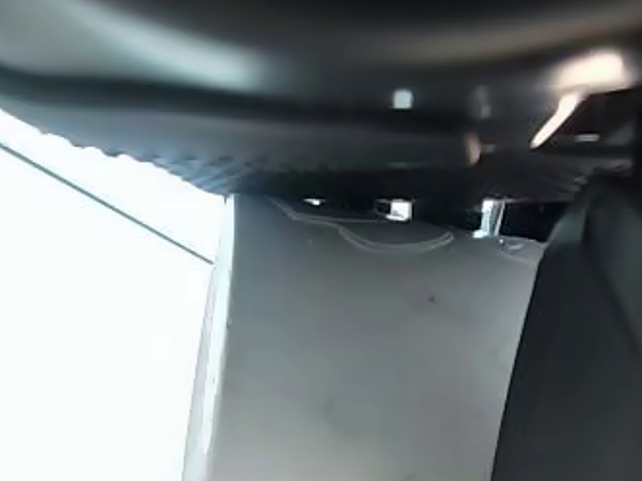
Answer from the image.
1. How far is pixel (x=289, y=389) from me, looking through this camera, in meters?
0.076 metres
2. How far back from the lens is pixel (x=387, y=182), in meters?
0.076 metres
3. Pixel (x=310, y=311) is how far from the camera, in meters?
0.079 metres
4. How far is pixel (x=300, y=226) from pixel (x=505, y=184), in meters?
0.029 metres
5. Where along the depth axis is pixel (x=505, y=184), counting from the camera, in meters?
0.071 metres
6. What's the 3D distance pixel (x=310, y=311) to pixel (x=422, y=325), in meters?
0.016 metres
